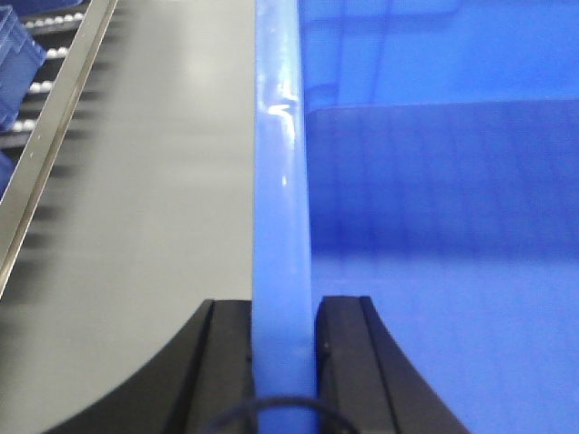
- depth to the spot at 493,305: 10.6 in.
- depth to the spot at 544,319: 10.8 in.
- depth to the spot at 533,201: 12.4 in.
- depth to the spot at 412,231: 11.2 in.
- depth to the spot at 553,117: 13.2 in.
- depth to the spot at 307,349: 4.1 in.
